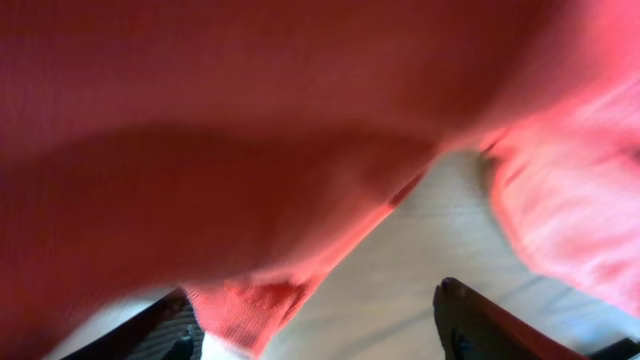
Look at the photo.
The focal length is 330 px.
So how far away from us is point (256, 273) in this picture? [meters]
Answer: approx. 0.103 m
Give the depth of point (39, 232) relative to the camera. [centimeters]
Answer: approx. 7.7 cm
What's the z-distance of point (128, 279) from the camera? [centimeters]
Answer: approx. 9.1 cm
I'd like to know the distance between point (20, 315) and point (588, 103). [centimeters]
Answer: approx. 20.5 cm
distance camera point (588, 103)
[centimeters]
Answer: approx. 13.2 cm
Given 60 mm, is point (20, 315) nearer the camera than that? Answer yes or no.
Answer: no
